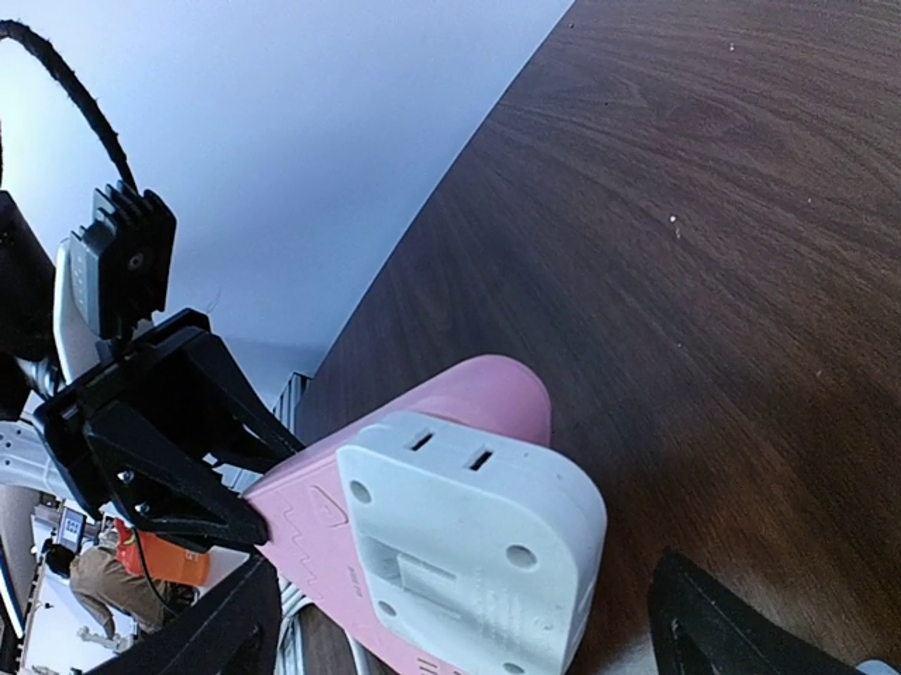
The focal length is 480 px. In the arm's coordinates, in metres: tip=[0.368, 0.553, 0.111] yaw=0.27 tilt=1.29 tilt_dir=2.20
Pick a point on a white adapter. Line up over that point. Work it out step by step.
White adapter: pixel (480, 528)
Going straight down, the gripper lands at: (670, 599)
Offset right in the image ≈ 0.025 m (measured in the arm's xy plane; from this camera angle, the point appears left of the landing spot)
Offset up in the image ≈ 0.004 m
Image right, in the arm's axes = (cos(yaw), sin(yaw)) = (cos(0.27), sin(0.27)) = (0.964, 0.267)
Image up, in the arm's axes = (-sin(yaw), cos(yaw)) = (-0.267, 0.964)
Move = offset right · image right + offset up · image up = 0.025 · (0.964, 0.267) + 0.004 · (-0.267, 0.964) = (0.023, 0.011) m
Target = tip + move = (0.368, 0.553) + (0.023, 0.011) = (0.391, 0.564) m
Length of the move = √(0.023² + 0.011²) = 0.025 m
Lined up to begin with (within 0.02 m)? 0.025 ≥ 0.02, so no
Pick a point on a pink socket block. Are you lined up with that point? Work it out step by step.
Pink socket block: pixel (314, 561)
Going straight down, the gripper lands at: (670, 599)
Offset right in the image ≈ -0.078 m
Offset up in the image ≈ 0.017 m
Image right, in the arm's axes = (cos(yaw), sin(yaw)) = (cos(0.27), sin(0.27)) = (0.964, 0.267)
Image up, in the arm's axes = (-sin(yaw), cos(yaw)) = (-0.267, 0.964)
Move = offset right · image right + offset up · image up = -0.078 · (0.964, 0.267) + 0.017 · (-0.267, 0.964) = (-0.080, -0.004) m
Target = tip + move = (0.368, 0.553) + (-0.080, -0.004) = (0.288, 0.549) m
Length of the move = √((-0.080)² + (-0.004)²) = 0.080 m
Lined up (within 0.02 m)? 0.080 ≥ 0.02, so no
